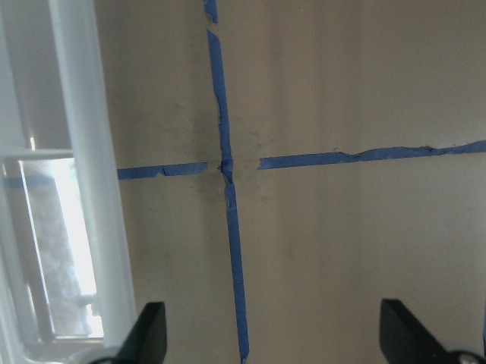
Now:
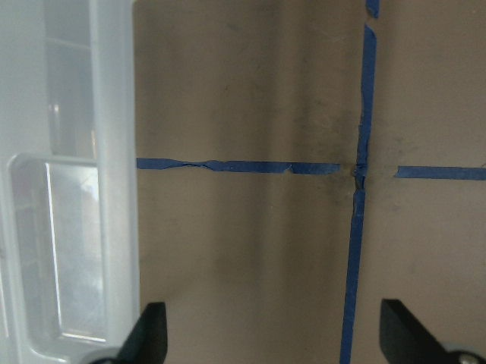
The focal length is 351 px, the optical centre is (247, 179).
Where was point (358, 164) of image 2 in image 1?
[224, 161]
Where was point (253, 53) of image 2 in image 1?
[108, 65]
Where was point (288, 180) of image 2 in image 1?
[161, 183]
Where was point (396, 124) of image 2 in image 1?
[251, 120]
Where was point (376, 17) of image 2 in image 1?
[216, 22]
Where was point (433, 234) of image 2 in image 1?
[302, 218]
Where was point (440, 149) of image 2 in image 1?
[294, 139]
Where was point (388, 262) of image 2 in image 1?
[266, 250]
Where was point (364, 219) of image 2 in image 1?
[237, 212]
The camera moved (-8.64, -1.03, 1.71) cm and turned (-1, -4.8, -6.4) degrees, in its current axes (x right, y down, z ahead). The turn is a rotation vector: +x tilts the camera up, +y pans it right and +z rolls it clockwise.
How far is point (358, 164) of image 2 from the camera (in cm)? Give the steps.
Same point in image 1: (224, 161)
Lens distortion: small
With the camera's turn undone = (224, 161) rotated by (1, 4.8, 6.4) degrees = (256, 154)
Shift in x = 256 - 358 = -102 px
Pixels from centre = 256 - 247 = 9 px
Depth = (focal length * move right - pixels from centre * move ahead) / shift = (351 * (-8.64) - 9 * 1.71) / (-102) = (-3032.64 - 15.39) / (-102) = -3048.03 / (-102) = 29.9 cm
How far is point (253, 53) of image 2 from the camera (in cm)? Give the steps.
Same point in image 1: (108, 65)
Lens distortion: small
With the camera's turn undone = (108, 65) rotated by (1, 4.8, 6.4) degrees = (154, 49)
Shift in x = 154 - 253 = -99 px
Pixels from centre = 154 - 247 = -93 px
Depth = (focal length * move right - pixels from centre * move ahead) / shift = (351 * (-8.64) - (-93) * 1.71) / (-99) = (-3032.64 - (-159.03)) / (-99) = -2873.61 / (-99) = 29.0 cm
